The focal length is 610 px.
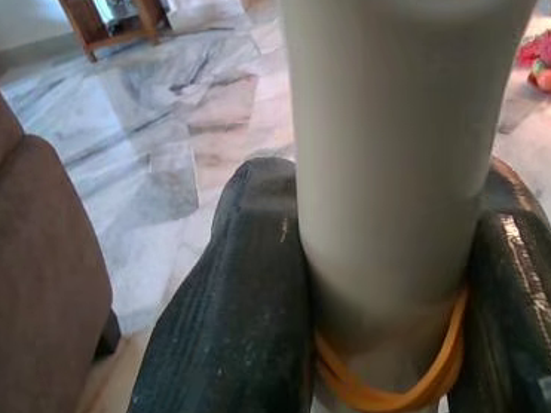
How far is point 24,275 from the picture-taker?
92.2 centimetres

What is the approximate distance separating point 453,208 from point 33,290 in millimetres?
957

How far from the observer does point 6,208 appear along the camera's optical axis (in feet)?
2.999

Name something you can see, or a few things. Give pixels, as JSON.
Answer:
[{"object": "brush handle", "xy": [406, 88]}]

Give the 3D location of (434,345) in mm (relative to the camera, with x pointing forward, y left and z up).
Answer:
(74, -19, -17)

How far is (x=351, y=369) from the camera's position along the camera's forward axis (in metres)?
0.075

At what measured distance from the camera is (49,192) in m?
0.999

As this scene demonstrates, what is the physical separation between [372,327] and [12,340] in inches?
35.96

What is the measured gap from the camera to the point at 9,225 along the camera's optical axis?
2.990 feet

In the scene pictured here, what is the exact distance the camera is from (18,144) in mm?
989

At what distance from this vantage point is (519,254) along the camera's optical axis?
0.066 metres

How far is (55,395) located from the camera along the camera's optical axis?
38.16 inches

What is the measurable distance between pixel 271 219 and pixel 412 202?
1.9 centimetres

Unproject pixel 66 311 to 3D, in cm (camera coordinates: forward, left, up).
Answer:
(101.0, 32.9, -16.2)
